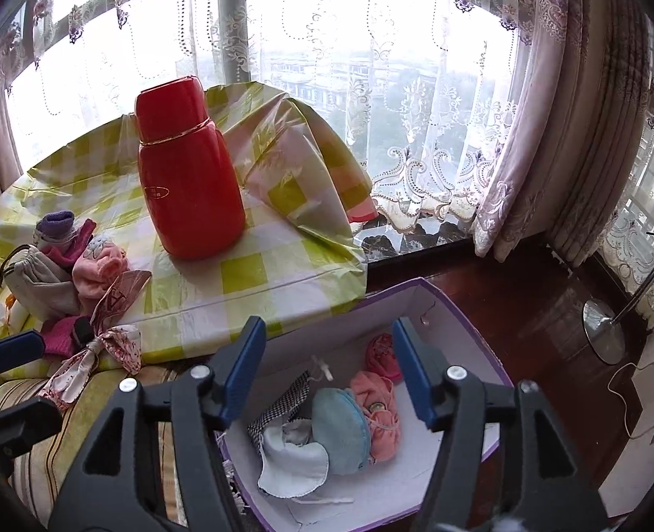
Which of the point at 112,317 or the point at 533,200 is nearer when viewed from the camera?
the point at 112,317

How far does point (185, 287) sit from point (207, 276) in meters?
0.033

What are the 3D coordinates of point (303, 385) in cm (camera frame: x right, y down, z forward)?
(-3.1, 15.7, 32.1)

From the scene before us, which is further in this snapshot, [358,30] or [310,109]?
[358,30]

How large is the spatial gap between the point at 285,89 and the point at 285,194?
0.495 metres

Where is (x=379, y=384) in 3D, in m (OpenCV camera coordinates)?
(0.069, 0.159, 0.321)

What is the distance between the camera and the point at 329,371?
0.360 m

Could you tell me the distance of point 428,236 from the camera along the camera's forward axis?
3.879 ft

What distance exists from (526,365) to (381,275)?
77.8 cm

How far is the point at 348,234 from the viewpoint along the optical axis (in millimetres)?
350

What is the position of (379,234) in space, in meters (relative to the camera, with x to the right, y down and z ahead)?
(0.240, -0.140, 1.175)

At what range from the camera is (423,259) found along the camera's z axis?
1186mm

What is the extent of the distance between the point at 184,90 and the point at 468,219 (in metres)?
1.241

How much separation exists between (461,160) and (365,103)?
1.725ft

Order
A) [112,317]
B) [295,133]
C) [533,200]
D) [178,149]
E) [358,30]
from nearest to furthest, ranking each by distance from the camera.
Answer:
[178,149] < [112,317] < [295,133] < [358,30] < [533,200]

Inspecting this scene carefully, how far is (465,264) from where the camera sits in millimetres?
1174

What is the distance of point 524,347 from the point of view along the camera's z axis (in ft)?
2.844

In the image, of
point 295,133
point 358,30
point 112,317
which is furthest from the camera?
point 358,30

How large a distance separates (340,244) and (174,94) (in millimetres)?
274

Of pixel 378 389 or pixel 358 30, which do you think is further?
pixel 358 30

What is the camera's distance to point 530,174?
720mm

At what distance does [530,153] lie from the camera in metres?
0.658

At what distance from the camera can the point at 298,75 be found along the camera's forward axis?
0.612 meters
